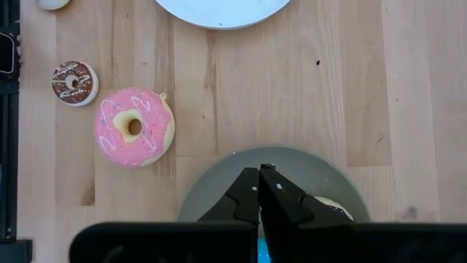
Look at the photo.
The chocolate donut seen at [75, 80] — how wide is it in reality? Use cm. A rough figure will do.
around 5 centimetres
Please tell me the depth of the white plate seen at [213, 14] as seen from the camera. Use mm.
around 260 millimetres
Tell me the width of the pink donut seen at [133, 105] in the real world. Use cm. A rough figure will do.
around 8 centimetres
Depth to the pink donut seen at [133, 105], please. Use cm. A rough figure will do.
around 24 centimetres
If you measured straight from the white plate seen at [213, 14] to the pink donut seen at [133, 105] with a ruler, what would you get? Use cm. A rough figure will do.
around 13 centimetres
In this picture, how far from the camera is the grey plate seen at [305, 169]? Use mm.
around 251 millimetres
